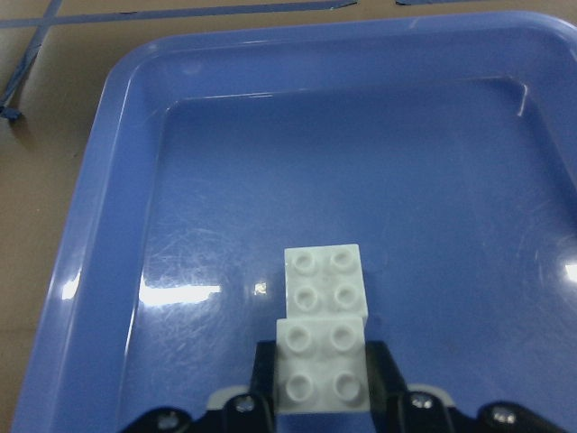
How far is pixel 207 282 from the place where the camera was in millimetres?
196

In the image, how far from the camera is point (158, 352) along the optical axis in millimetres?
180

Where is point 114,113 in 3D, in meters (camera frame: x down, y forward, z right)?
(-0.054, 0.219, -0.092)

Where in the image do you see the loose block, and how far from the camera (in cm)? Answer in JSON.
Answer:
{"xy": [324, 281], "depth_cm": 17.1}

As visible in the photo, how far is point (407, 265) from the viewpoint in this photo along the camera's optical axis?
0.194 meters

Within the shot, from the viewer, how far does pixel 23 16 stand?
324 mm

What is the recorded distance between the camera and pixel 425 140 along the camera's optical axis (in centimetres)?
23.2

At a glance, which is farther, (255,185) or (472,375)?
(255,185)

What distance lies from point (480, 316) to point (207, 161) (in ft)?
0.515

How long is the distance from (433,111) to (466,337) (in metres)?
0.131

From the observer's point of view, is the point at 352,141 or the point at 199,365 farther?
the point at 352,141

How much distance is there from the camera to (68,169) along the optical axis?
240 millimetres

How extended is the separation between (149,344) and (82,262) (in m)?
0.045

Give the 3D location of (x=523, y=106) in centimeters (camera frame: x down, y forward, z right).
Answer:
(-6.3, 24.0, 13.3)

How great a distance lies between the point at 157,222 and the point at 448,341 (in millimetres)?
149

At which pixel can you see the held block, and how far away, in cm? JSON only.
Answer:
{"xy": [324, 366], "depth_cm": 14.7}

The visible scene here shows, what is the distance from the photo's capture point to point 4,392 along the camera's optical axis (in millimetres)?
176

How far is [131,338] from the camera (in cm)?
18.4

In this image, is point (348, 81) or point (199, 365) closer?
point (199, 365)
